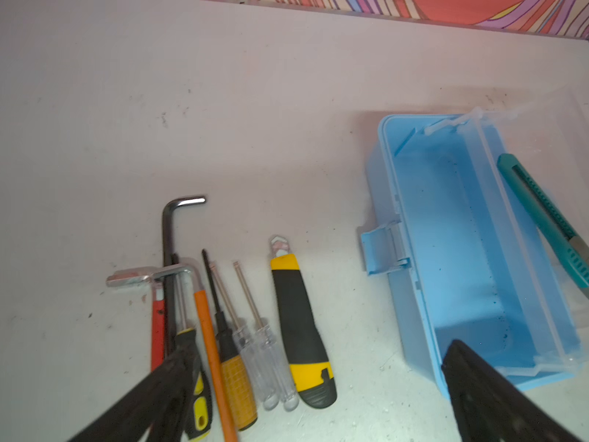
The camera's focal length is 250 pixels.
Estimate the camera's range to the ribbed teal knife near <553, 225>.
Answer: Along the camera's viewing axis, the ribbed teal knife near <553, 225> is 22.2cm out.
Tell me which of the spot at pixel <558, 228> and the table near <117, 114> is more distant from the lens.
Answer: Given the spot at pixel <558, 228> and the table near <117, 114>, the farther one from the lens is the table near <117, 114>.
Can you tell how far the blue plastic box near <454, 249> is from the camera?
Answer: The depth of the blue plastic box near <454, 249> is 29.9cm.
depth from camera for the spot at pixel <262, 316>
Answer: The spot at pixel <262, 316> is at a depth of 26.9cm.
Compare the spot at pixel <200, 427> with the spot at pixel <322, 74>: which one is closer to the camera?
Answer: Comparing the spot at pixel <200, 427> with the spot at pixel <322, 74>, the nearer to the camera is the spot at pixel <200, 427>.
